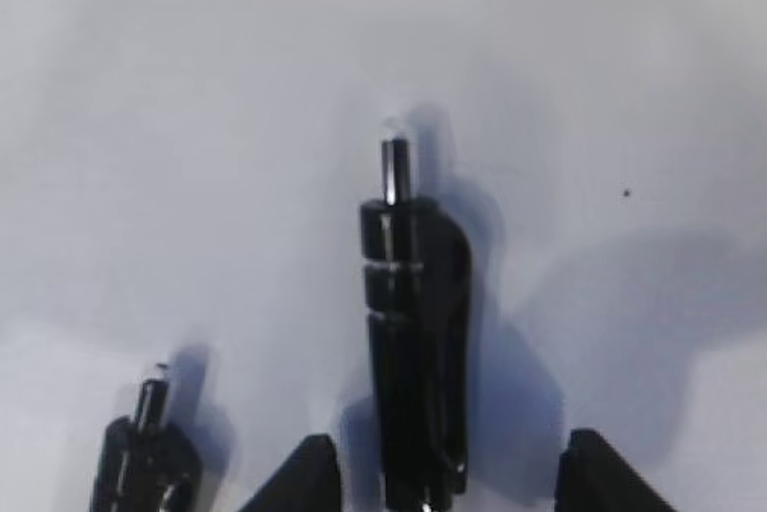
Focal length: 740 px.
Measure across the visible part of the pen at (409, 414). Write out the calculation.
Physical span ≈ 1.4 cm
Edge pixels: (378, 417), (465, 411)
Span in pixels = √((465 − 378)² + (417 − 411)²) = 87 px
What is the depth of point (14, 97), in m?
0.11
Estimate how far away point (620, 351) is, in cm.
12.0
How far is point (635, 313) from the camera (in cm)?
11.8
